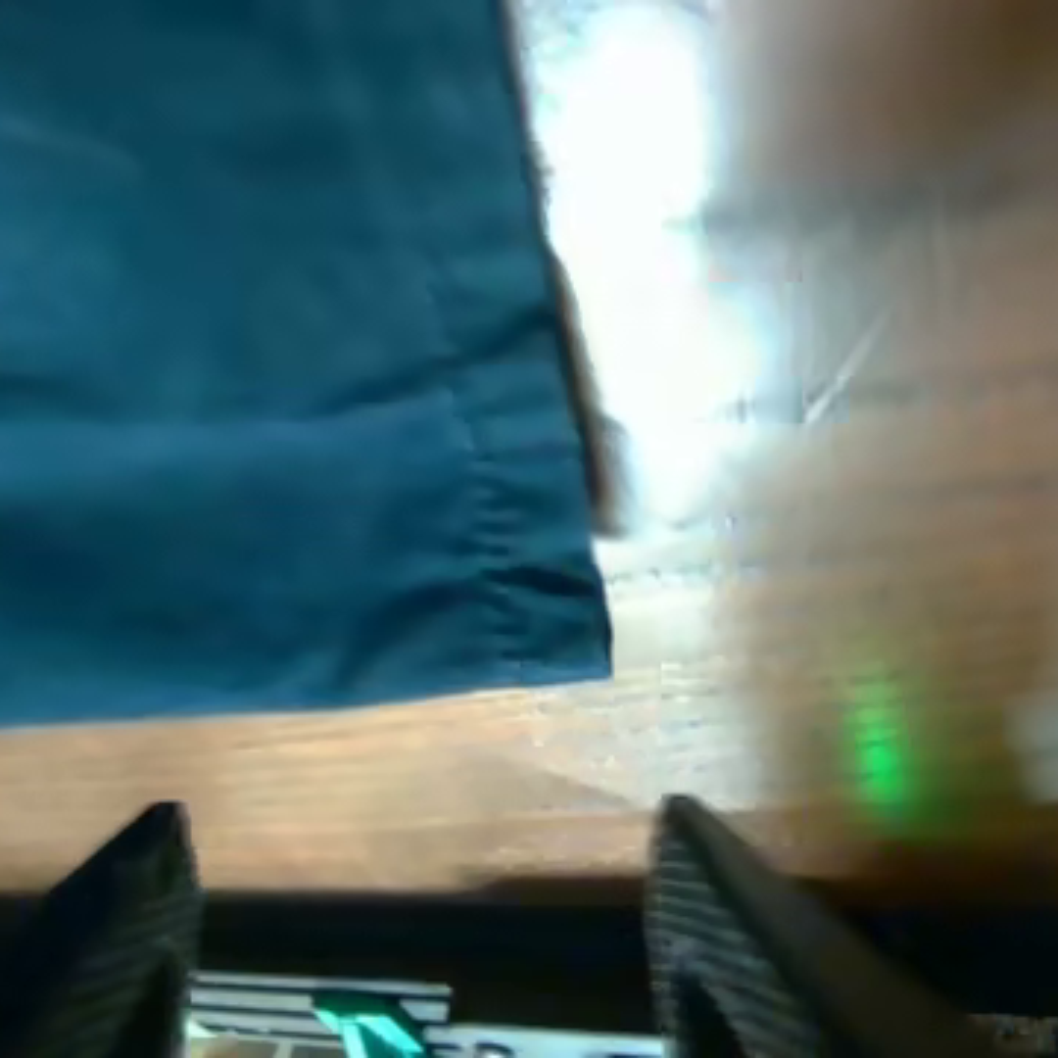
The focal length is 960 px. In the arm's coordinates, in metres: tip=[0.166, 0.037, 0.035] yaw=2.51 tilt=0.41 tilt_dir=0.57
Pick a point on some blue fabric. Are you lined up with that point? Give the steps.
Blue fabric: pixel (30, 409)
Going straight down, the gripper lands at: (468, 566)
Gap right in the image ≈ -0.059 m
Gap up in the image ≈ 0.014 m
Image right, in the arm's axes = (cos(yaw), sin(yaw)) = (cos(2.51), sin(2.51)) = (-0.807, 0.590)
Image up, in the arm's axes = (-sin(yaw), cos(yaw)) = (-0.590, -0.807)
Move = gap right × image right + gap up × image up = -0.059 × (-0.807, 0.590) + 0.014 × (-0.590, -0.807) = (0.039, -0.046) m
Target = tip + move = (0.166, 0.037) + (0.039, -0.046) = (0.205, -0.009) m
Distance to move = √(0.039² + (-0.046)²) = 0.060 m
Lined up (within 0.02 m)? 0.060 ≥ 0.02, so no
